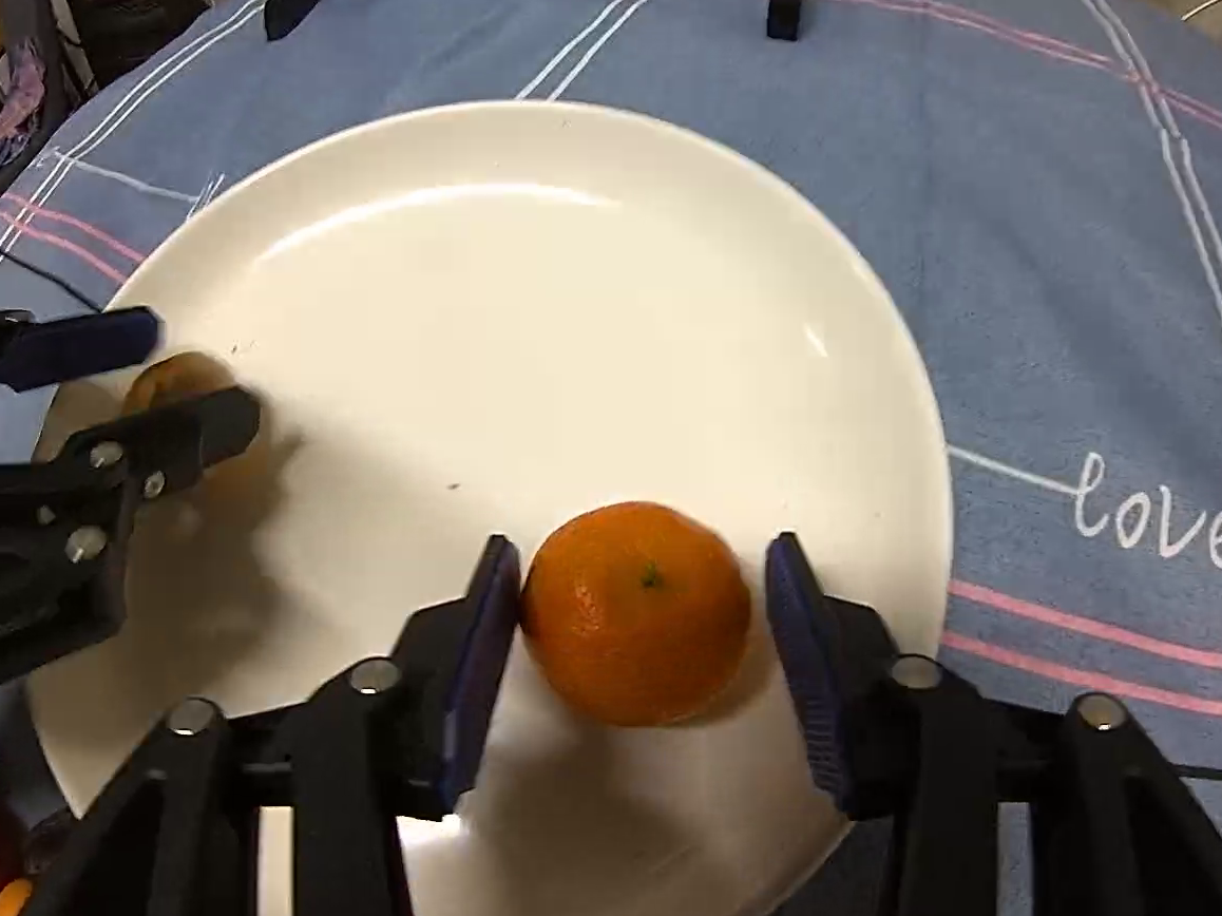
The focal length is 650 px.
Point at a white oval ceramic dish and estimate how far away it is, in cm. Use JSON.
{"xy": [511, 320], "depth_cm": 18.6}
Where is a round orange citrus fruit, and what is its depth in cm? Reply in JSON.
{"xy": [634, 605], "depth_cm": 10.8}
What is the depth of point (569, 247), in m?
0.195
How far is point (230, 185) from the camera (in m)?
0.233
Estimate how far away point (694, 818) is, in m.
0.109
